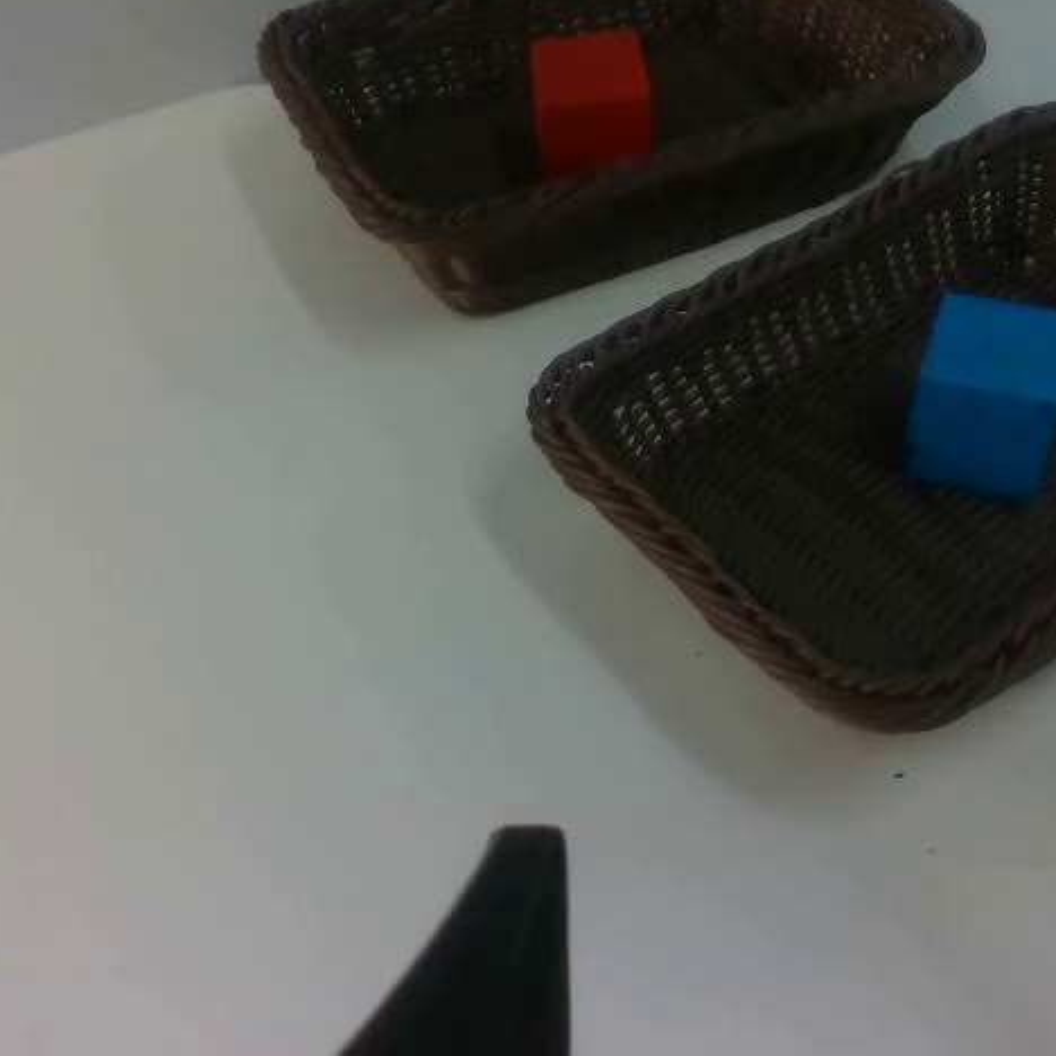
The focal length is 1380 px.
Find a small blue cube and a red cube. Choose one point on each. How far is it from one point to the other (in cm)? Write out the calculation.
Small blue cube: at (993, 384), depth ≈ 47.9 cm
Red cube: at (592, 86), depth ≈ 59.9 cm
Offset across the image ≈ 19.9 cm
Depth offset = 59.9 − 47.9 = 12.0 cm
Straight-line distance = √(offset across the image² + depth offset²) = √(19.9² + 12.0²) = 23.2 cm
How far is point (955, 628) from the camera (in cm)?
47.4
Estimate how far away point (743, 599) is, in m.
0.423
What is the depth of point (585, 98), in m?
0.594
